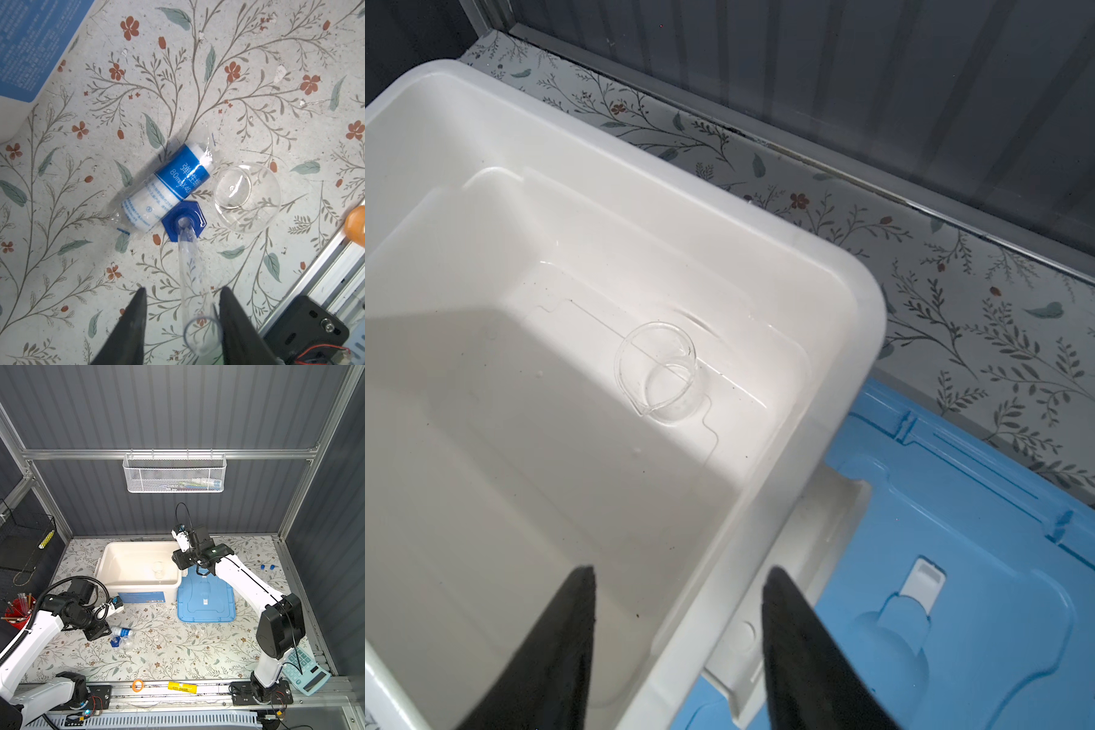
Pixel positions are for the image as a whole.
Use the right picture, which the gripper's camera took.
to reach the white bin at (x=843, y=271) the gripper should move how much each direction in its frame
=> Right by 2.8 in; up by 1.6 in; forward by 4.2 in.
